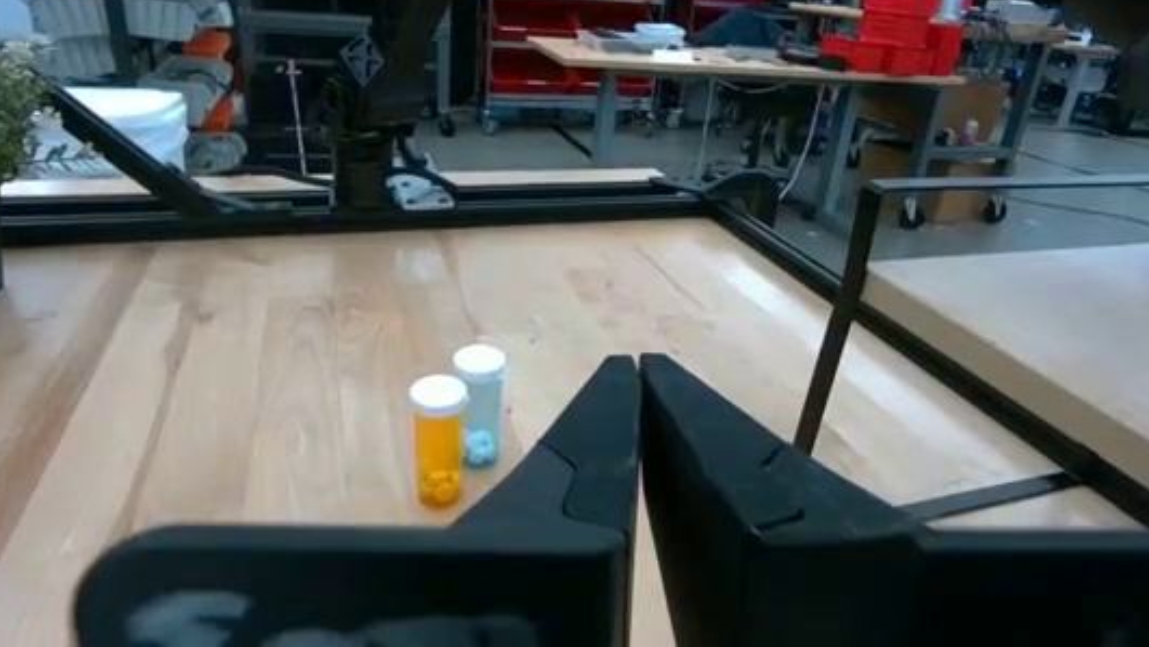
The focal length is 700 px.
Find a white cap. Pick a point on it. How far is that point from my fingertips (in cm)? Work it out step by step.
Where the fingertips would meet: at (633, 380), depth ≈ 10.9 cm
White cap: at (440, 390), depth ≈ 32.3 cm
Ahead = object depth - fingertip depth = 32.3 - 10.9 = 21.4 cm
Right of the fingertips ≈ -6.8 cm
Down from the fingertips ≈ 4.1 cm
Distance = √(ahead² + right² + down²) = √(21.4² + (-6.8)² + 4.1²) = 22.8 cm
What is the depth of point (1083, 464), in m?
0.393
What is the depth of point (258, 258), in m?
0.587
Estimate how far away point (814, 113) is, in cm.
324.0
